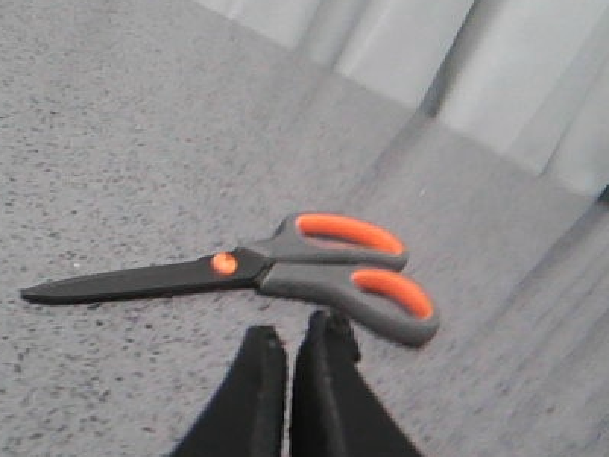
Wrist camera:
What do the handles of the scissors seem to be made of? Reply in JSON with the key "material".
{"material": "plastic"}
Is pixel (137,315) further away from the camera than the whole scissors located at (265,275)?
No
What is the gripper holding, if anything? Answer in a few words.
Nothing
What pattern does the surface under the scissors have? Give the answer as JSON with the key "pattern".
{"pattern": "speckled"}
